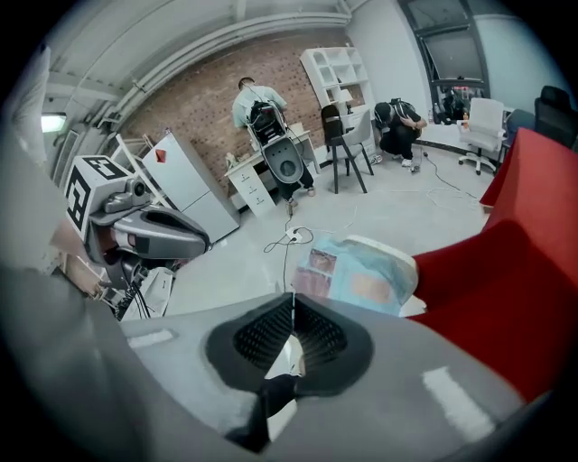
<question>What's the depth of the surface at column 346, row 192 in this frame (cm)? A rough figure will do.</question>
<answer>Estimated at 149cm.</answer>
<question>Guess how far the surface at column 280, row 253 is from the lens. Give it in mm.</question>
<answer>About 1239mm from the camera.</answer>
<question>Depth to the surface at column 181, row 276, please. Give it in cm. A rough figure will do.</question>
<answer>170cm.</answer>
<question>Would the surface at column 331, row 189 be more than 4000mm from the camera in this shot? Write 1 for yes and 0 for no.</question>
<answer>0</answer>
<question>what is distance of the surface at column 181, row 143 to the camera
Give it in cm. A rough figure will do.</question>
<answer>It's roughly 125cm from the lens.</answer>
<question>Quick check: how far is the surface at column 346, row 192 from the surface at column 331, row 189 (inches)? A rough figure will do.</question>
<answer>~9in</answer>
